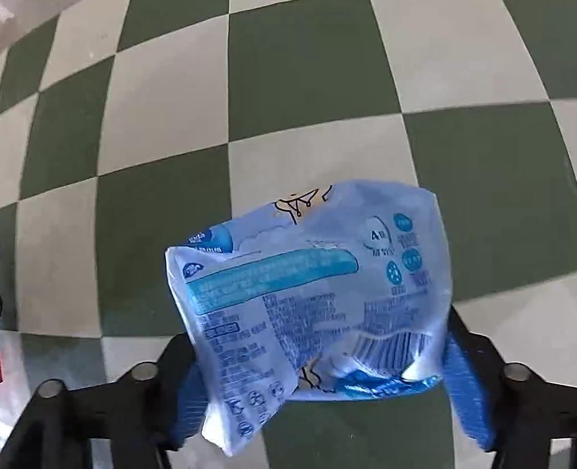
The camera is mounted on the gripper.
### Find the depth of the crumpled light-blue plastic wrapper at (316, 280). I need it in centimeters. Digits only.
9.1

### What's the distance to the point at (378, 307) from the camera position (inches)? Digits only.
3.6

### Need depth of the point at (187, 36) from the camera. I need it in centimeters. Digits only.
17.1

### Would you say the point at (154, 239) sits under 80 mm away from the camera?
no

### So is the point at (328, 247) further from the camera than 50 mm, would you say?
yes

